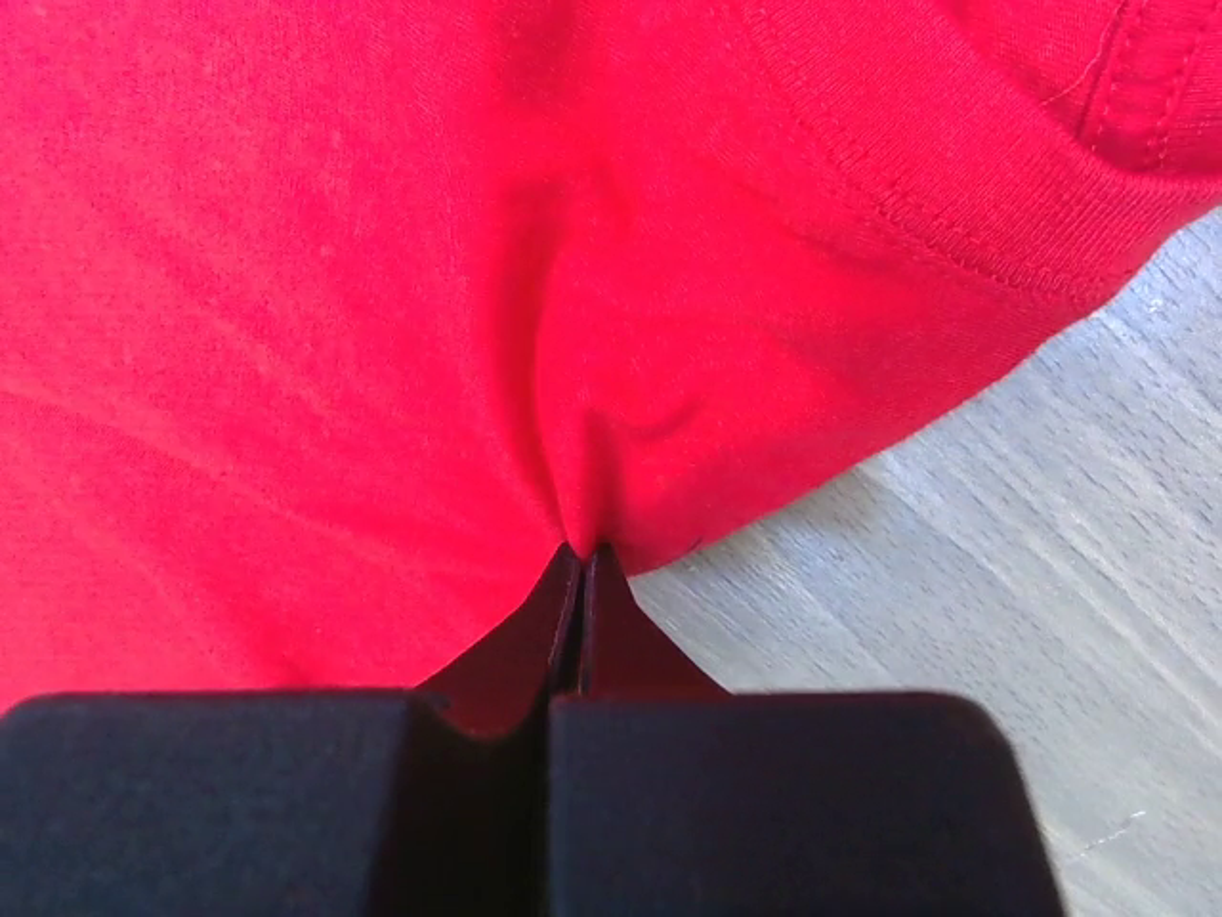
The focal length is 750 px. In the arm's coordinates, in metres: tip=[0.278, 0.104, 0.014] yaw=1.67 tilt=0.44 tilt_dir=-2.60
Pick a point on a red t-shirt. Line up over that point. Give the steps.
Red t-shirt: at (396, 297)
Where the gripper would land: (589, 553)
Error right in the image ≈ -0.033 m
Error up in the image ≈ 0.052 m
Image right, in the arm's axes = (cos(yaw), sin(yaw)) = (cos(1.67), sin(1.67)) = (-0.099, 0.995)
Image up, in the arm's axes = (-sin(yaw), cos(yaw)) = (-0.995, -0.099)
Move = error right × image right + error up × image up = -0.033 × (-0.099, 0.995) + 0.052 × (-0.995, -0.099) = (-0.048, -0.038) m
Target = tip + move = (0.278, 0.104) + (-0.048, -0.038) = (0.230, 0.066) m
Distance to move = √((-0.048)² + (-0.038)²) = 0.061 m
Lined up before moving (within 0.02 m)? 0.061 ≥ 0.02, so no
